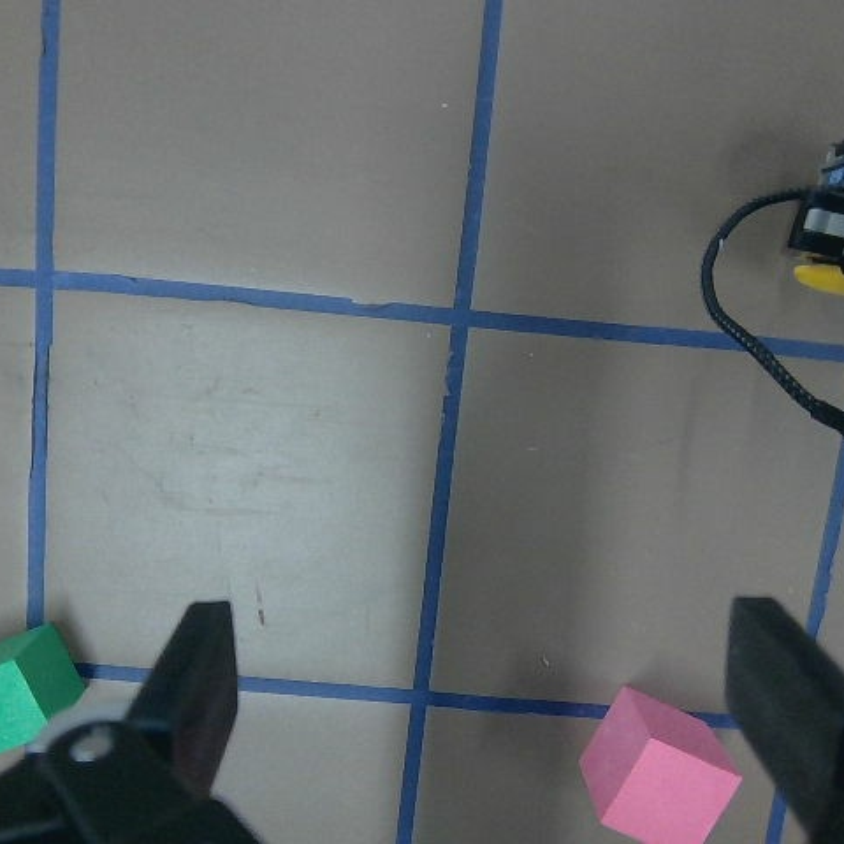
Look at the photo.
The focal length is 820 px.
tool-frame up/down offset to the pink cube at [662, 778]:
22.2 cm down
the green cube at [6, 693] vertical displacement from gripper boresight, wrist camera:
17.0 cm down
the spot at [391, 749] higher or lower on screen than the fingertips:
Lower
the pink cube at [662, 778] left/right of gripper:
Right
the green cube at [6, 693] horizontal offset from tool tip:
24.5 cm left
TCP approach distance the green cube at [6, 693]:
25.7 cm
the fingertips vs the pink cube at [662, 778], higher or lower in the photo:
Higher
